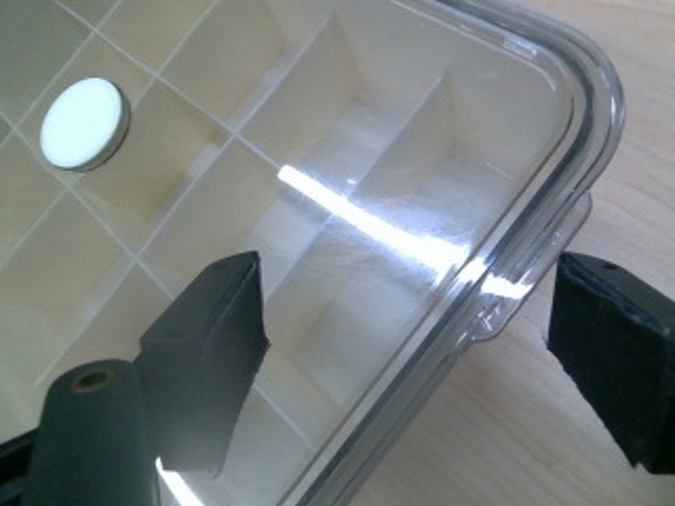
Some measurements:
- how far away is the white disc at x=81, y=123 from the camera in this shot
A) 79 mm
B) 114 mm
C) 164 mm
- C
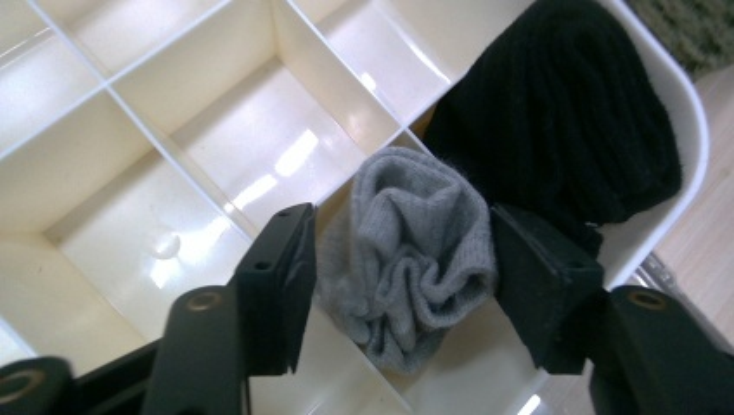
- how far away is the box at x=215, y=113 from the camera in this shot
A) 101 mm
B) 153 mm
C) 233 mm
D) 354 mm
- B
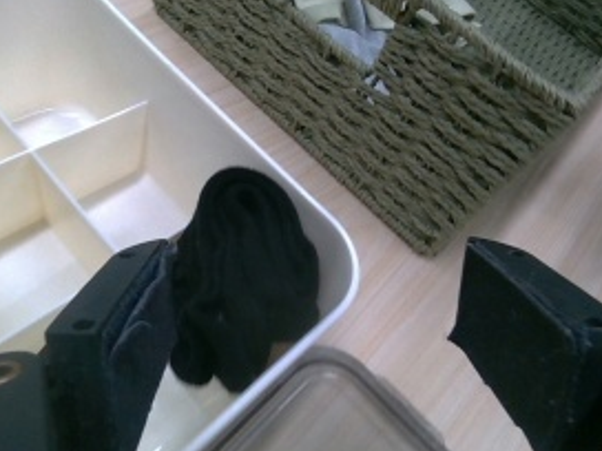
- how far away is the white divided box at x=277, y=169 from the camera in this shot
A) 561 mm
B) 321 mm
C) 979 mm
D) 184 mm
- D
